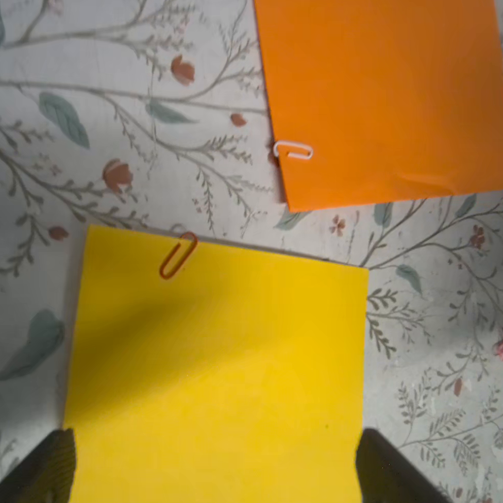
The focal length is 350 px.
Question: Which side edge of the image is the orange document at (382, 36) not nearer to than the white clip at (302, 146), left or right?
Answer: left

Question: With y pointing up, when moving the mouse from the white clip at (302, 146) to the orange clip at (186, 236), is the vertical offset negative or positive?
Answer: negative

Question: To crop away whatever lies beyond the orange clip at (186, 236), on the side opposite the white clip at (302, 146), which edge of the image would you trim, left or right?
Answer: left

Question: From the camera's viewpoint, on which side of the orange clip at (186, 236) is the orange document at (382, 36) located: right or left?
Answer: right

